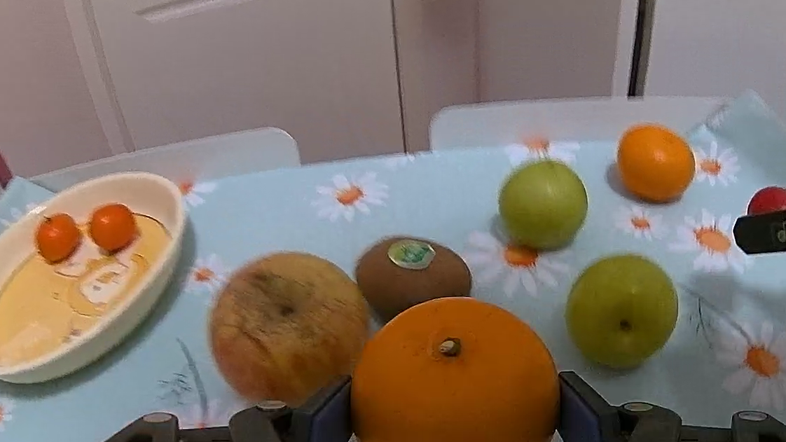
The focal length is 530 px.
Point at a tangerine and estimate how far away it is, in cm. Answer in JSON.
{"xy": [453, 392], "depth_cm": 12.2}
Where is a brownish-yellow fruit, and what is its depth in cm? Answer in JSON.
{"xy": [289, 319], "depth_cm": 20.2}
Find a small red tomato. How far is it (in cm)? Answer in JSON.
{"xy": [56, 237], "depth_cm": 30.2}
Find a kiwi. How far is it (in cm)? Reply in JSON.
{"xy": [402, 272], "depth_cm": 25.3}
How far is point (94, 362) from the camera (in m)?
0.252
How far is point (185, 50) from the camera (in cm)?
107.7
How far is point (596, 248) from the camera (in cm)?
31.9
